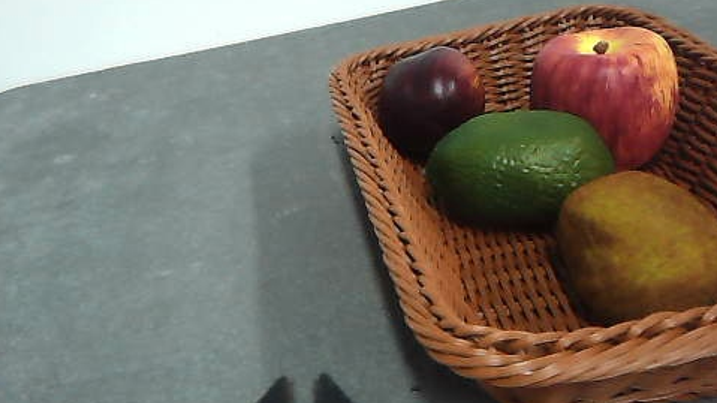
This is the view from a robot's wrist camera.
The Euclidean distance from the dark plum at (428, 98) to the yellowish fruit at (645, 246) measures 16.4 centimeters.
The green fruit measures 5.6 centimeters across.
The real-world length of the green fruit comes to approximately 8.7 centimeters.
